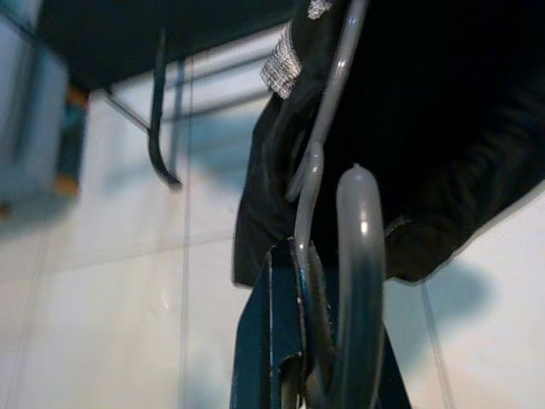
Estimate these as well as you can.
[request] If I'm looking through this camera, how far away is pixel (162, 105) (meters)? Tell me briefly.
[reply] It's about 0.864m away.
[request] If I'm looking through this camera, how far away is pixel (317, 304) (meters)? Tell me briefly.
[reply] It's about 0.071m away.
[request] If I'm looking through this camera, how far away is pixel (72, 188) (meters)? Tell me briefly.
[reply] It's about 1.004m away.
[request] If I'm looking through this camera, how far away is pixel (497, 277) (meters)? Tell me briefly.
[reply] It's about 0.631m away.
